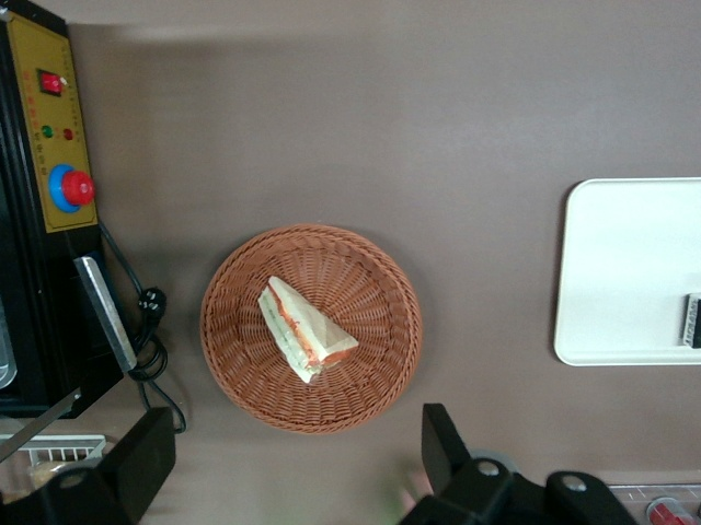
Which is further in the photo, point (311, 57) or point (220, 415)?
point (220, 415)

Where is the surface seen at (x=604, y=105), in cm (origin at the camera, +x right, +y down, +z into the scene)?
(32.2, -21.0, 54.3)

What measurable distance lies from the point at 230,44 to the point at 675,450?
0.864 m

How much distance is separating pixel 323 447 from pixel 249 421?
122 mm

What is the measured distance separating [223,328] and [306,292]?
123 mm

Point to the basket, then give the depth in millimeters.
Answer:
(385, 372), 596 millimeters

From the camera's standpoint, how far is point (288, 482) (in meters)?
0.674

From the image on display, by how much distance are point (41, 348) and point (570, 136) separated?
2.263 feet

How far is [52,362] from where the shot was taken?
486 millimetres

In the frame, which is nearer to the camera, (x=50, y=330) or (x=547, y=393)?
(x=50, y=330)

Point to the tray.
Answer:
(623, 273)

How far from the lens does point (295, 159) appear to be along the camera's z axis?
1.852ft

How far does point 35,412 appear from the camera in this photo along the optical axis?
48.2 cm

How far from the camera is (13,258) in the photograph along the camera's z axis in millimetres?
447

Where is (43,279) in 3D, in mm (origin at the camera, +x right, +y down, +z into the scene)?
(-349, 13, 474)

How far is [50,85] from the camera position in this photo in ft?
1.610

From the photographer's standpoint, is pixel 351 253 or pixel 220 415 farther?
pixel 220 415

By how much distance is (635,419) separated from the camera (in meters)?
0.637

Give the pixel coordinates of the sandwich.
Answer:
(305, 330)

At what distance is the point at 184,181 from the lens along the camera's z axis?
22.59 inches
